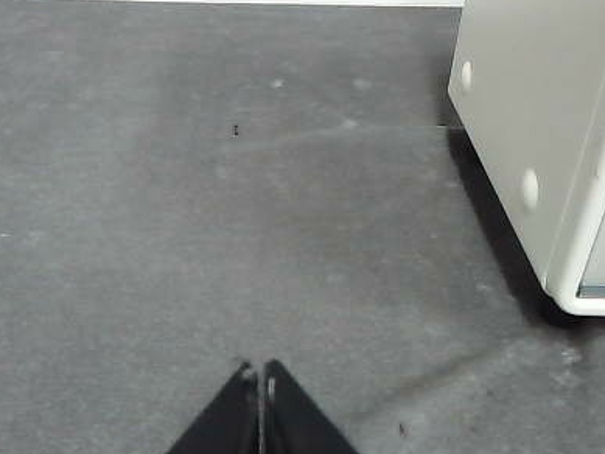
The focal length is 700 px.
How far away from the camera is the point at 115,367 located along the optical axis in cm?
27.6

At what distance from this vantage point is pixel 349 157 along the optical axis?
42.8cm

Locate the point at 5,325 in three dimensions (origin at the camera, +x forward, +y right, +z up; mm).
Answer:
(292, -125, -42)

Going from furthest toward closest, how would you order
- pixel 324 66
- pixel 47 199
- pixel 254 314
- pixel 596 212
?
pixel 324 66
pixel 47 199
pixel 254 314
pixel 596 212

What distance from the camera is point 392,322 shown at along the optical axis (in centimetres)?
30.6

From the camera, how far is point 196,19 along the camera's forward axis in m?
0.631

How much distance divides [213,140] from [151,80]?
4.32 inches

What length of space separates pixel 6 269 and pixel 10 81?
22.9cm

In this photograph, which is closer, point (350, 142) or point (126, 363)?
point (126, 363)

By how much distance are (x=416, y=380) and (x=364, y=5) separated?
488 mm

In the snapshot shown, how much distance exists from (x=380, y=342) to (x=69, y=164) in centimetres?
21.8

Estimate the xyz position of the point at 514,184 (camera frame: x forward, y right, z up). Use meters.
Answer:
(0.323, 0.095, 0.019)

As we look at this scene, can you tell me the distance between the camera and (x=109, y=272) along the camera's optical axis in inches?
12.78

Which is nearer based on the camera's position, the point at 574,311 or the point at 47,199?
the point at 574,311

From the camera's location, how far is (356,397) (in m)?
0.271

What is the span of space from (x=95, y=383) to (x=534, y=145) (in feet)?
0.662

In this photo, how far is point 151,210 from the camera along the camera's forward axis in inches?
14.52

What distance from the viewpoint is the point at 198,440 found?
3.59 inches

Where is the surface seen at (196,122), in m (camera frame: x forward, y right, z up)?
(0.458, -0.069, 0.069)

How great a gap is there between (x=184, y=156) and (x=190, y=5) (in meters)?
0.302

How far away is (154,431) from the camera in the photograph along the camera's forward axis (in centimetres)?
25.2

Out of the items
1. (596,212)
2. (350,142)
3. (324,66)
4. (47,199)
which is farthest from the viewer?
(324,66)

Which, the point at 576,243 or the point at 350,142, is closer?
the point at 576,243
